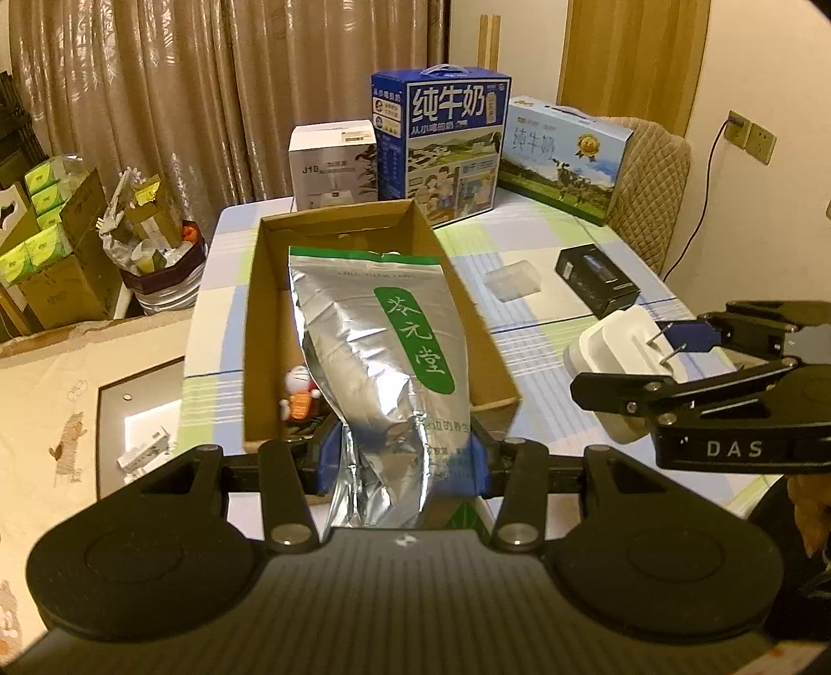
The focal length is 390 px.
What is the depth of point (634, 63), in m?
0.669
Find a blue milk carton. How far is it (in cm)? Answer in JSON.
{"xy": [440, 118], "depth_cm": 53.6}
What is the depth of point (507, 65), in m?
0.898
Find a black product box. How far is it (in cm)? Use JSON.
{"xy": [587, 268], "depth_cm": 55.2}
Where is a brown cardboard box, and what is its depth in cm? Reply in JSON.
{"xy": [385, 226], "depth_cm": 52.2}
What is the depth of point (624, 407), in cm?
14.6
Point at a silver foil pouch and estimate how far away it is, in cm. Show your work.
Position in the image: (379, 324)
Edge pixels: (321, 391), (467, 368)
Apparent span = sqrt((467 - 321)^2 + (391 - 368)^2) = 148 px
Actual span: about 5.5 cm
Distance from the camera = focal length * actual span / apparent span = 390 * 5.5 / 148 = 14.5 cm
